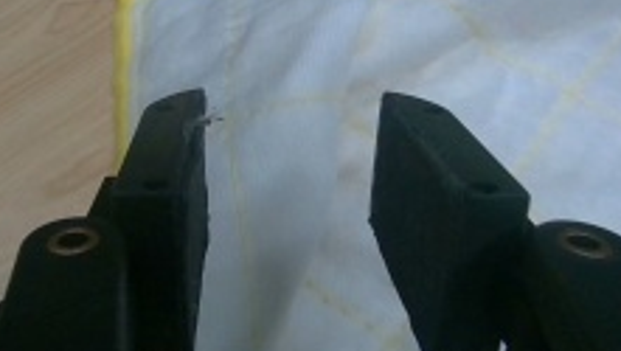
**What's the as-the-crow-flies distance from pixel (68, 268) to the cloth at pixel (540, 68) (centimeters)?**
15.3

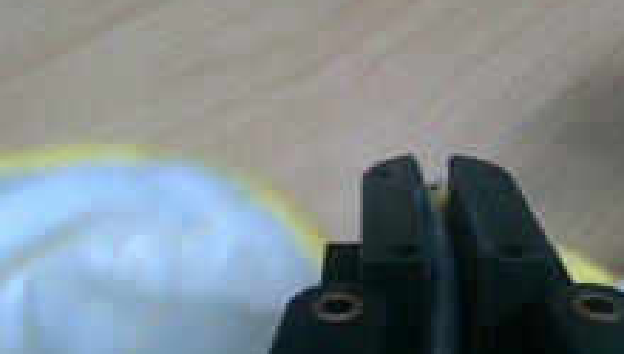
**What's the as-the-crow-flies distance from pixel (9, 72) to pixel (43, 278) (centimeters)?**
9.7

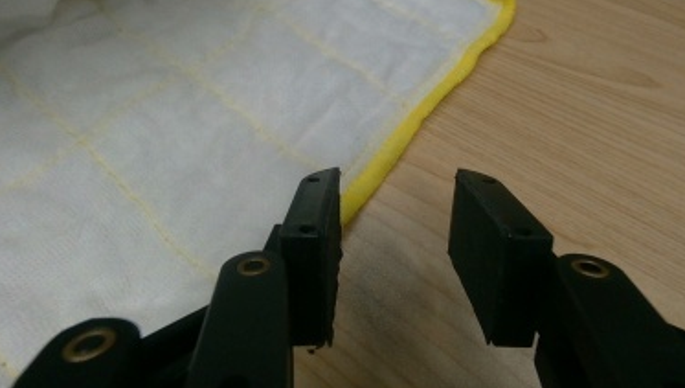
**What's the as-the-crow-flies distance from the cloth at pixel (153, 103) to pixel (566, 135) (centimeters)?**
15.7

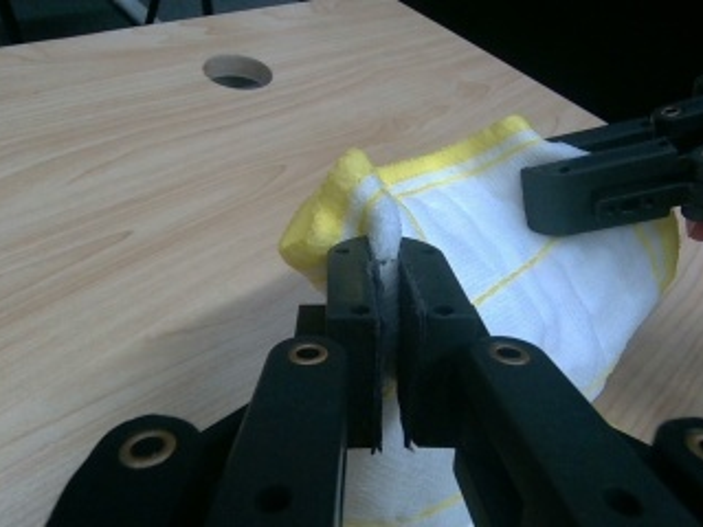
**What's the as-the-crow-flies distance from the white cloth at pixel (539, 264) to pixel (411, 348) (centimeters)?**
7.0

